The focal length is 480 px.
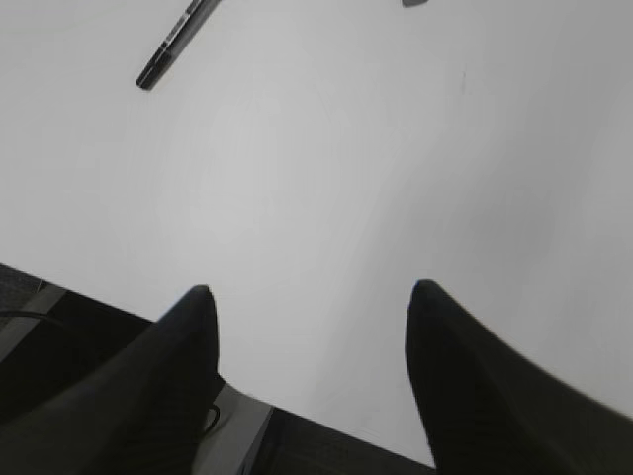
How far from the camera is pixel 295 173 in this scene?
30.2cm

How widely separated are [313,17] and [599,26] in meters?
0.167

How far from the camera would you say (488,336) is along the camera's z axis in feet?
0.300

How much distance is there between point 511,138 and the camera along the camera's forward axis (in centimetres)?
29.2

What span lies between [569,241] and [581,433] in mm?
262

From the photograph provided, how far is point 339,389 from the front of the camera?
314mm

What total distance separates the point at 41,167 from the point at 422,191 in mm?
241

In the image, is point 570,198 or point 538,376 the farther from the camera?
point 570,198

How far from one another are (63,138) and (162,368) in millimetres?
273

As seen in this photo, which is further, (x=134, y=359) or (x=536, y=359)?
(x=536, y=359)

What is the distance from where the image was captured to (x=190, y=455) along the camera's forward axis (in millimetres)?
100

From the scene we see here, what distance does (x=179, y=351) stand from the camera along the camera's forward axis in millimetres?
91

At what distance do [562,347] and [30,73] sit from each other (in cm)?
37.1

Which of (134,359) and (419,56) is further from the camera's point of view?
(419,56)

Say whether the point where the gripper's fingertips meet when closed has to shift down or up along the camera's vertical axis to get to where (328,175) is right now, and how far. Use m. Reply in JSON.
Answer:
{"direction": "up", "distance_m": 0.053}

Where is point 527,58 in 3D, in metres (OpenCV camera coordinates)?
(0.123, -0.094, 0.287)

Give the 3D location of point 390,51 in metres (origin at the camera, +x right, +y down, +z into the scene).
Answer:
(0.043, -0.100, 0.291)

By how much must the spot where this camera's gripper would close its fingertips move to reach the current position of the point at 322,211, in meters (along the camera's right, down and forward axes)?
(0.004, -0.031, 0.182)

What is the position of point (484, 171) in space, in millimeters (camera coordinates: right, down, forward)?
(100, -29, 295)

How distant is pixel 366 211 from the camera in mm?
301

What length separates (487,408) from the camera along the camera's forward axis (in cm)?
7.3

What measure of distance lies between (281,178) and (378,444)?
183 millimetres

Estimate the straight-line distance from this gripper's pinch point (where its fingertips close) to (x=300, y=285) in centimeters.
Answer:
18.8

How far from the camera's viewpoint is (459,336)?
91mm

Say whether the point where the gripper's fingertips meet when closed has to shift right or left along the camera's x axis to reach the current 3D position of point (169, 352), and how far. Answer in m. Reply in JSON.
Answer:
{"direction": "left", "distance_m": 0.025}
